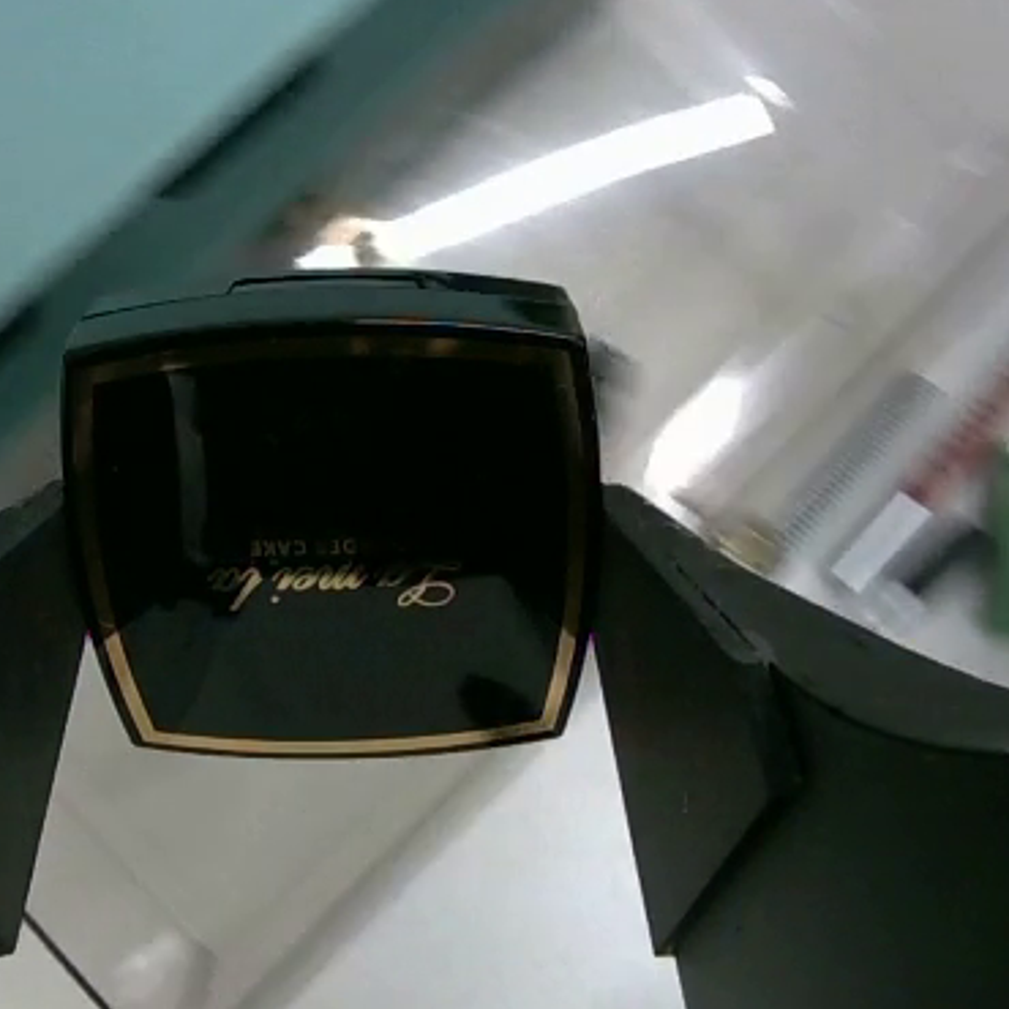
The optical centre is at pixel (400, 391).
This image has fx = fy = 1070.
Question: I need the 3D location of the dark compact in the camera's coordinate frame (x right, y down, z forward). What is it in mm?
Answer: (-8, 9, 128)

